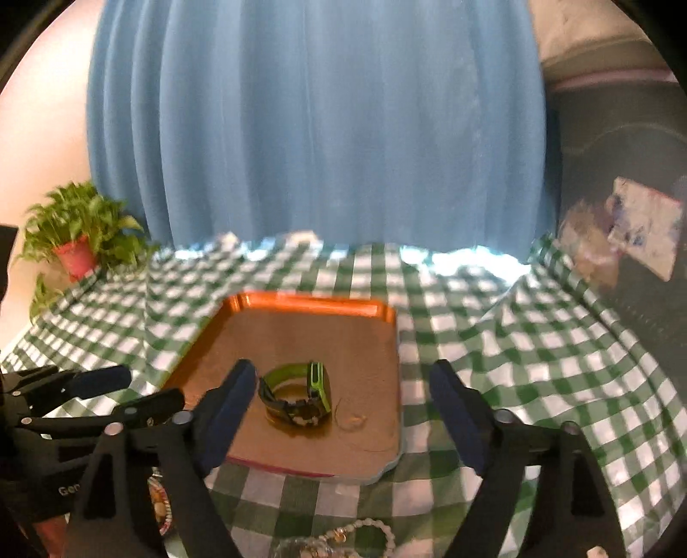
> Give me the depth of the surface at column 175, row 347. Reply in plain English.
Looking through the camera, the surface at column 175, row 347 is about 29.6 cm away.
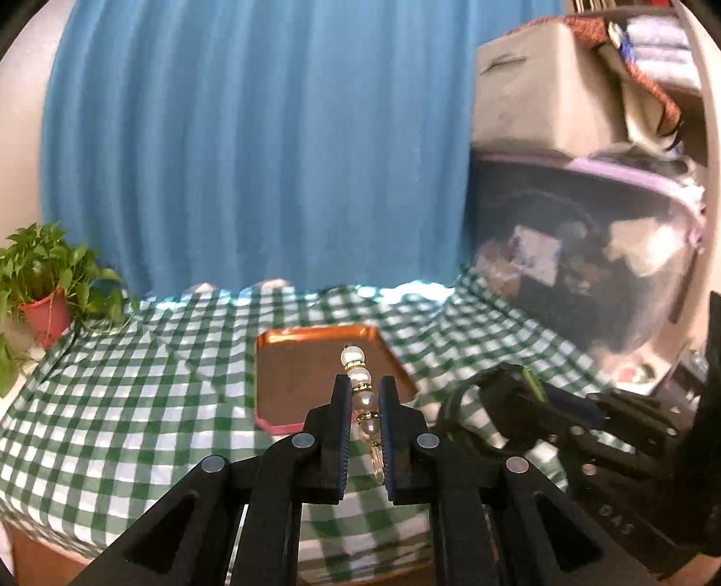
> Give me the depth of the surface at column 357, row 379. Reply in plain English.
Looking through the camera, the surface at column 357, row 379 is about 12.7 cm away.
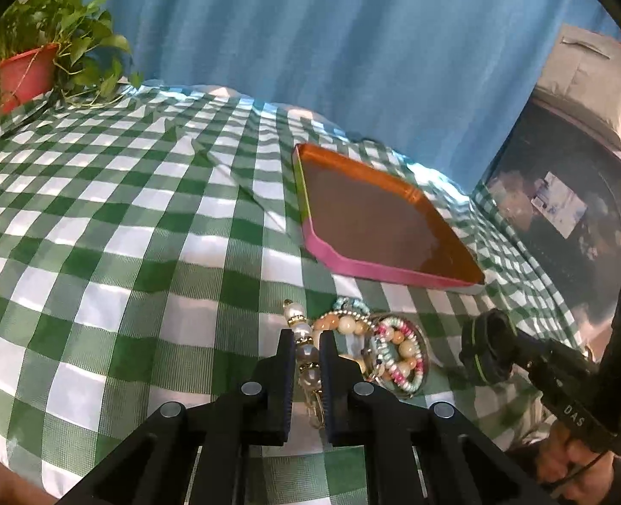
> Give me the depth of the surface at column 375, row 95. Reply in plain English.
Looking through the camera, the surface at column 375, row 95 is about 48.9 cm away.
